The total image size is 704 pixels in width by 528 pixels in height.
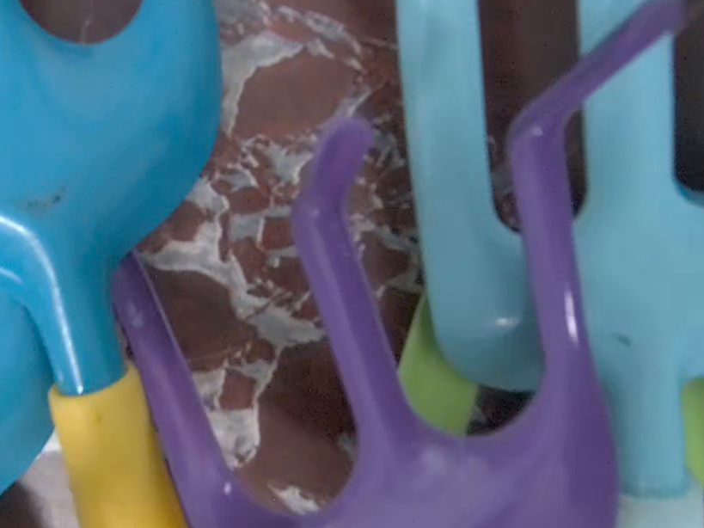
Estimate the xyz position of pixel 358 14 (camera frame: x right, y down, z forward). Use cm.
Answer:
(0.0, -4.3, 11.5)

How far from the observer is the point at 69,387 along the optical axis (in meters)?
0.090

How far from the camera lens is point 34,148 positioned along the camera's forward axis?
3.18 inches

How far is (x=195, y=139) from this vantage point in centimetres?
9.7

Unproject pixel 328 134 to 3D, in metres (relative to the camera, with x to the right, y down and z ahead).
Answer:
(-0.005, -0.023, 0.115)

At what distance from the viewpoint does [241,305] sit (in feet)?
0.382

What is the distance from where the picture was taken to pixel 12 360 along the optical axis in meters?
0.096

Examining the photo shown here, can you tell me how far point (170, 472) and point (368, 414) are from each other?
36 mm

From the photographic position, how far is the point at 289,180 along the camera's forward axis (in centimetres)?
11.5

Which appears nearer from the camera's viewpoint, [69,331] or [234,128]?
[69,331]

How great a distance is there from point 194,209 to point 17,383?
4.7cm

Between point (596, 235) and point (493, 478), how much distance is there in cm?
4.1

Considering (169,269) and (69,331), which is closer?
(69,331)

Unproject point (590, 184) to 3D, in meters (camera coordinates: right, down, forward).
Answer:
(0.036, -0.012, 0.115)

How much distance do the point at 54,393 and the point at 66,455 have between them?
0.034ft

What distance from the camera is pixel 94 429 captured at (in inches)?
3.58

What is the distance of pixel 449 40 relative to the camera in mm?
105

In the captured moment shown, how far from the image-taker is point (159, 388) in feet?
0.328

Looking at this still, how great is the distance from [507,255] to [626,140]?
0.079ft

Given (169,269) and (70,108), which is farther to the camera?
(169,269)
